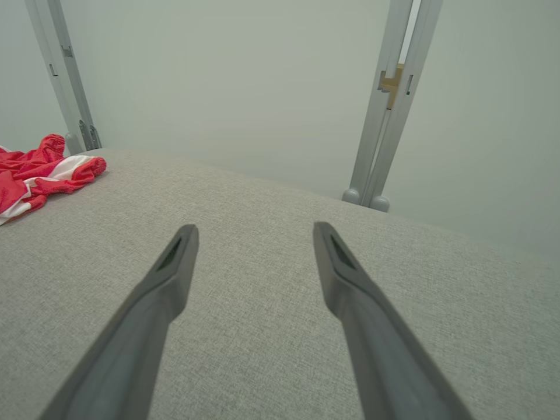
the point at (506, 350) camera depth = 242 mm
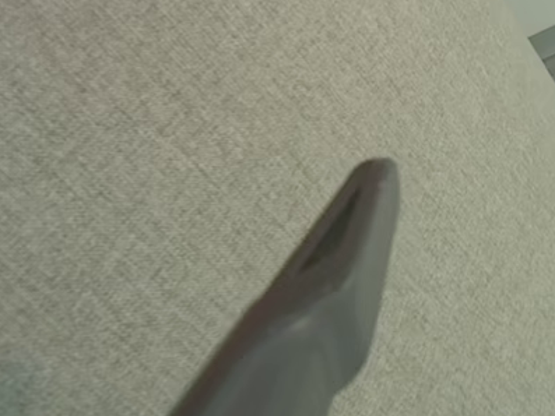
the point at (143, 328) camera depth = 182 mm
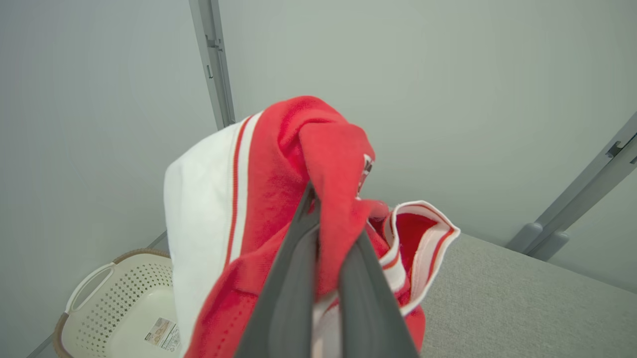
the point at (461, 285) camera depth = 323 mm
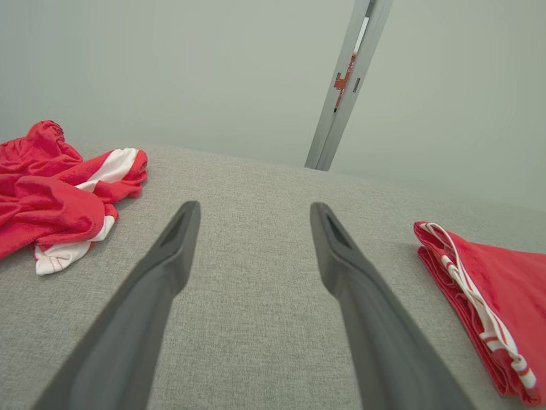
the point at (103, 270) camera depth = 214 mm
